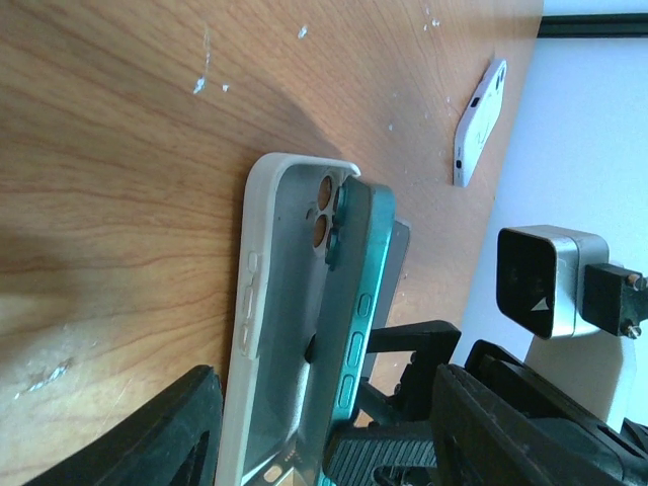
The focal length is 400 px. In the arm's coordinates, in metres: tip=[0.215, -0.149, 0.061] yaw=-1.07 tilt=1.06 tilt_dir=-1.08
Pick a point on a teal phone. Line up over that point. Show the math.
Teal phone: pixel (359, 304)
Going straight down, the gripper lands at: (169, 321)
Error right in the picture ≈ 0.026 m
Error up in the picture ≈ 0.008 m
Picture right, in the arm's axes = (cos(yaw), sin(yaw)) = (cos(-1.07), sin(-1.07)) = (0.480, -0.877)
Picture up, in the arm's axes = (-sin(yaw), cos(yaw)) = (0.877, 0.480)
Move = error right * picture right + error up * picture up = 0.026 * (0.480, -0.877) + 0.008 * (0.877, 0.480) = (0.019, -0.019) m
Goal = tip + move = (0.215, -0.149) + (0.019, -0.019) = (0.234, -0.168) m
Distance to move = sqrt(0.019^2 + (-0.019)^2) = 0.027 m
Lined up already (within 0.02 m)? 0.027 >= 0.02, so no
